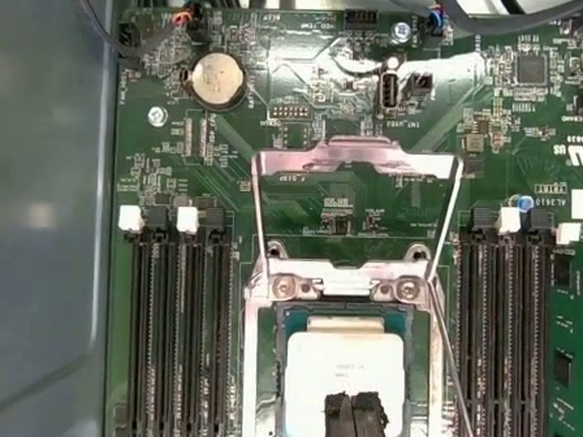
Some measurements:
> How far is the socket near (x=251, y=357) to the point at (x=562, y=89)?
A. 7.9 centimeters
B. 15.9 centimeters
B. 15.9 centimeters
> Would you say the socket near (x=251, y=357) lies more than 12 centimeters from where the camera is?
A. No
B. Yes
B. Yes
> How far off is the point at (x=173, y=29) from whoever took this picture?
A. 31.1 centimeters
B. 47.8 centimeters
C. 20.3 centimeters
C. 20.3 centimeters
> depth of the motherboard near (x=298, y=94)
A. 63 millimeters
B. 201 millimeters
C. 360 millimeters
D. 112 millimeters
B. 201 millimeters
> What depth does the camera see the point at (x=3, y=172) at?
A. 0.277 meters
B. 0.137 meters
B. 0.137 meters
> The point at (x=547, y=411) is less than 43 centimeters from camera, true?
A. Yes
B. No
A. Yes
